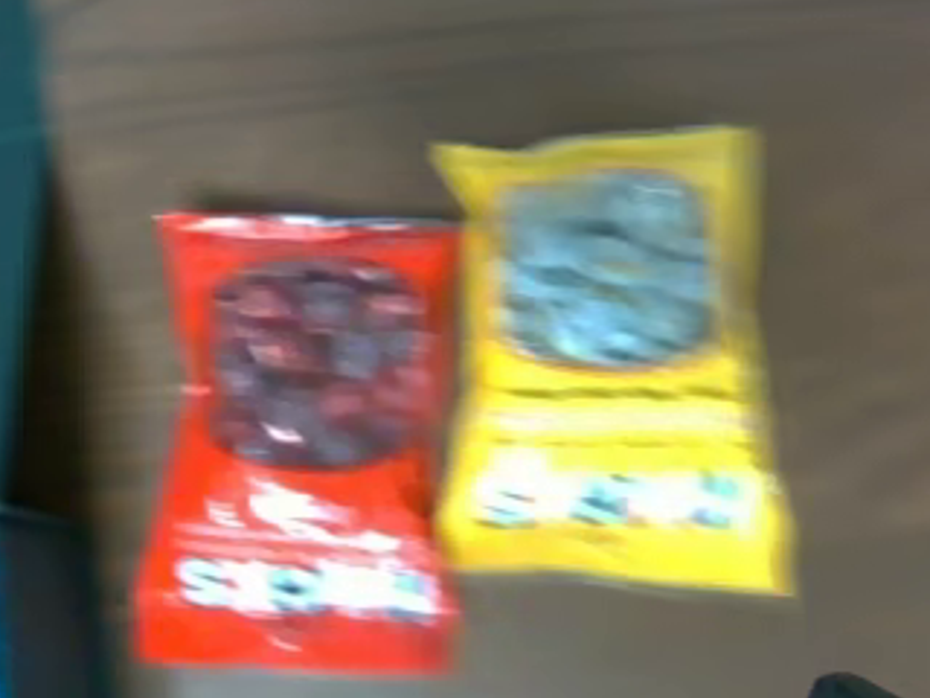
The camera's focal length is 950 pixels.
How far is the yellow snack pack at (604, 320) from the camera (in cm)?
34.4
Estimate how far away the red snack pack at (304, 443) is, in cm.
34.4
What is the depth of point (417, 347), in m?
0.337
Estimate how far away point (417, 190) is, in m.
0.374
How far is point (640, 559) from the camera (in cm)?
32.6
